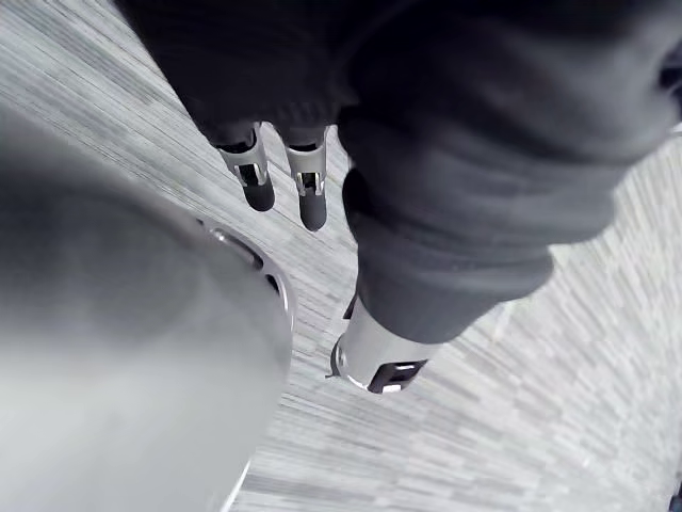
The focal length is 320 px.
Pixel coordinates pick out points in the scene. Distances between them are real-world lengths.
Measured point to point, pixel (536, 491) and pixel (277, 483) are 112.4 centimeters apart.
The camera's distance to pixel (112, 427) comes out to 9.5 centimeters.
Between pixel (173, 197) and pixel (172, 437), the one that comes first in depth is pixel (172, 437).
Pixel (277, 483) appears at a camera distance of 59.4 centimeters.
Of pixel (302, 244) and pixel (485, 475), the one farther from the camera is pixel (485, 475).
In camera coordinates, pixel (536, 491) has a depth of 120.1 centimeters.
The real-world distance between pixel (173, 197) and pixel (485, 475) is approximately 112.4 centimeters.
